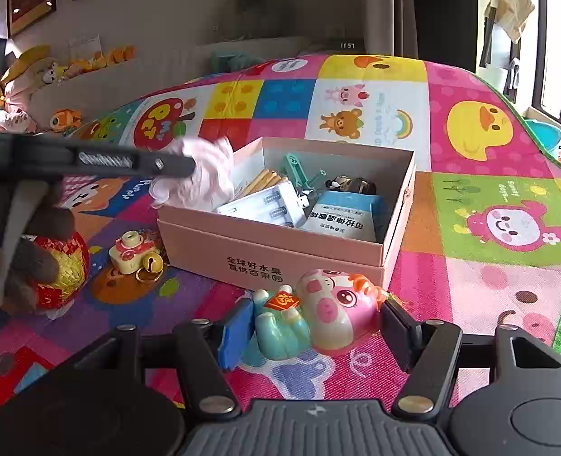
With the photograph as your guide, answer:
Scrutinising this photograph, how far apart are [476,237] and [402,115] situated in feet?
0.866

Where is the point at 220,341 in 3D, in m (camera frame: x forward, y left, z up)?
(0.098, 0.019, -0.034)

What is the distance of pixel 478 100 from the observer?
46.8 cm

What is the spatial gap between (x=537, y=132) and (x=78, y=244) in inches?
52.50

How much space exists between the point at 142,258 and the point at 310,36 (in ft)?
3.893

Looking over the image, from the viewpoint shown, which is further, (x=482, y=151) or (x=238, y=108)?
(x=238, y=108)

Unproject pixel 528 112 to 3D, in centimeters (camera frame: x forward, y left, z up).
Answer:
(270.3, -258.8, 124.2)

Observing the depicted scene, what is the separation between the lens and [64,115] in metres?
1.424

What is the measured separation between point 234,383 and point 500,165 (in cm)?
45.9

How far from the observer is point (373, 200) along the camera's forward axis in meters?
0.296

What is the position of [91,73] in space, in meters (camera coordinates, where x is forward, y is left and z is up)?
(1.427, 1.005, 0.787)

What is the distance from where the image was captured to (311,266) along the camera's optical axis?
9.11 inches

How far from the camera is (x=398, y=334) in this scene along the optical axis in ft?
0.334

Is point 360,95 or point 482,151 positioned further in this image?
point 360,95

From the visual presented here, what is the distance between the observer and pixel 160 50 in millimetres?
1427

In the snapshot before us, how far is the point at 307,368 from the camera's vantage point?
20.7 centimetres

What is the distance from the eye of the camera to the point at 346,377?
197 millimetres

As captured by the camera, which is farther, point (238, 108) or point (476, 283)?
point (238, 108)

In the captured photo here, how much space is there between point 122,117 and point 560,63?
3465mm

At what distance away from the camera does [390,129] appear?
0.492m

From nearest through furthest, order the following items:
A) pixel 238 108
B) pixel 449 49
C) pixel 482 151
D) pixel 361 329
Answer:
pixel 361 329 → pixel 482 151 → pixel 238 108 → pixel 449 49

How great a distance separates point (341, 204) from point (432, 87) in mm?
361

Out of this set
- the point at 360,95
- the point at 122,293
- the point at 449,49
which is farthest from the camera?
the point at 449,49
